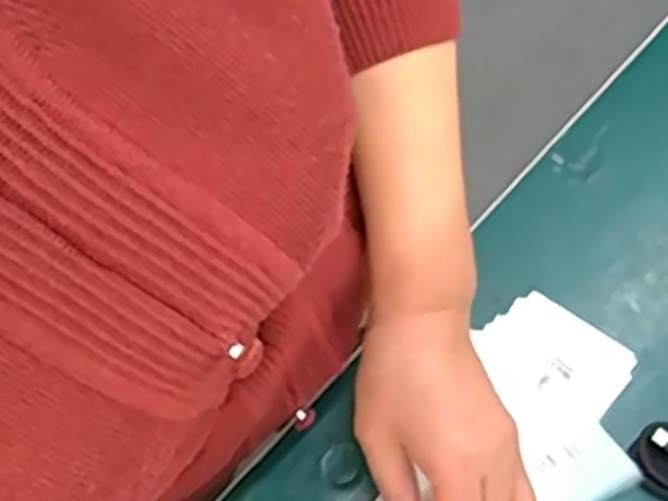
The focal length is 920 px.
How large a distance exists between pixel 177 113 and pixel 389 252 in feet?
0.690

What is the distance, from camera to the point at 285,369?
1.317ft

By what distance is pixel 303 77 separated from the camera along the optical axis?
0.780 ft

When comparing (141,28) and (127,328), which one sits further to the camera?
(127,328)

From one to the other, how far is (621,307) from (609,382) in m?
0.050

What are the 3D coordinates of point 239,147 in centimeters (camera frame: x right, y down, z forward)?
(-2.3, -2.5, 23.0)

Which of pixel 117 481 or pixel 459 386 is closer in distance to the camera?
pixel 117 481

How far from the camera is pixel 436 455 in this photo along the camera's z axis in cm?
39.1

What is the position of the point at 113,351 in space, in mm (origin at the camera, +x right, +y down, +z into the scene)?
(-54, 25, 227)

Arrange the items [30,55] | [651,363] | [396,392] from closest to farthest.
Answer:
[30,55]
[396,392]
[651,363]

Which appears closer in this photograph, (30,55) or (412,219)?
(30,55)

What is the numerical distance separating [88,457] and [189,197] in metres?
0.070

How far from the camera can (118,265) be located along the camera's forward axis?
0.718 feet

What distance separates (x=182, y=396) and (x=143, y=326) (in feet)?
0.102

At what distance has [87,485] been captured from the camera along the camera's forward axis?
22.9 cm

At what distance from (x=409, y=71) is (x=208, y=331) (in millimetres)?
198

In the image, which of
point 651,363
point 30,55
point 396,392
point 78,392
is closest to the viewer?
point 30,55

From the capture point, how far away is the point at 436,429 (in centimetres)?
39.1

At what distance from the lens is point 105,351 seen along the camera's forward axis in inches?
8.90

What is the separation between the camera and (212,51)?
0.712 ft

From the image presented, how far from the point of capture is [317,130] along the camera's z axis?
24.4 cm

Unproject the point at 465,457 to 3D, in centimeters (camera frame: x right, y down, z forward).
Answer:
(5.7, 8.9, 39.0)

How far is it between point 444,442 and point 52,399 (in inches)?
8.25
